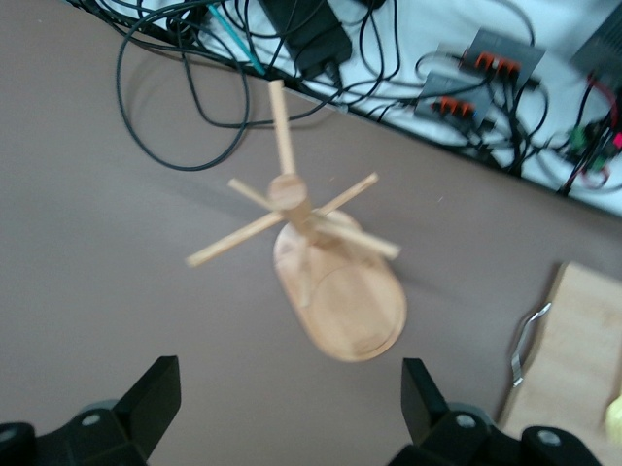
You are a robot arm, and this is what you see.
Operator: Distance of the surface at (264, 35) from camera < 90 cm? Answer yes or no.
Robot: Yes
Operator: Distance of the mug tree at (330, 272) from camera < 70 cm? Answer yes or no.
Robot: Yes
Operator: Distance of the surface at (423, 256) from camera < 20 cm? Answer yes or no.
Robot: No
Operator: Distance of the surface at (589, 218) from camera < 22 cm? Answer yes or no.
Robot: No
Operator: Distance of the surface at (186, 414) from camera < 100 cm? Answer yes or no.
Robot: Yes
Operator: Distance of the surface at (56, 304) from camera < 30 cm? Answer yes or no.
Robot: No
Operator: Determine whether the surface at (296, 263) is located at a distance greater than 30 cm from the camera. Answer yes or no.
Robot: Yes
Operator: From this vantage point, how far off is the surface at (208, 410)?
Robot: That's 51.4 cm.
